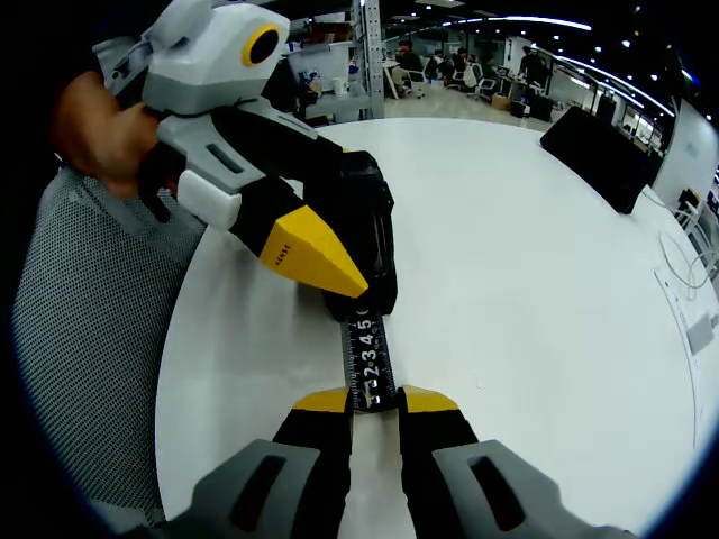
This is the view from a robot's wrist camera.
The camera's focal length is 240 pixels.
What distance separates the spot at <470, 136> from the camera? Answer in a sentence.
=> The spot at <470, 136> appears at a camera distance of 33.0 cm.
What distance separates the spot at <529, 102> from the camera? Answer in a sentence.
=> The spot at <529, 102> appears at a camera distance of 271.2 cm.
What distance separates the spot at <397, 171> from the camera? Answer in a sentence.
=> The spot at <397, 171> appears at a camera distance of 25.7 cm.
